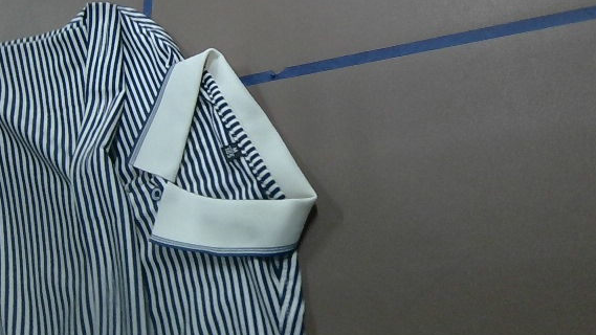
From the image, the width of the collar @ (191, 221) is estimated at 11.0 cm.
